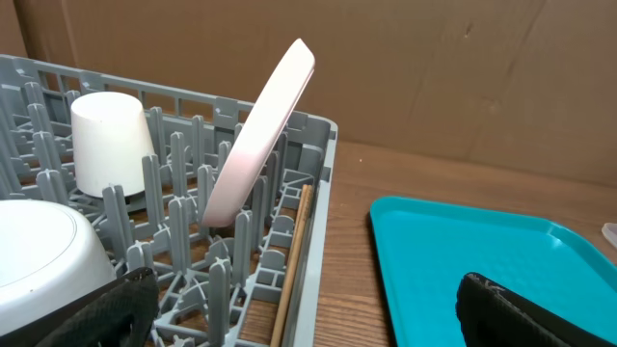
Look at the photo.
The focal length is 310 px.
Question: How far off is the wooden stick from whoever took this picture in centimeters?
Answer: About 31.0 cm.

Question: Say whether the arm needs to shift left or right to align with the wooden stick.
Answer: Left.

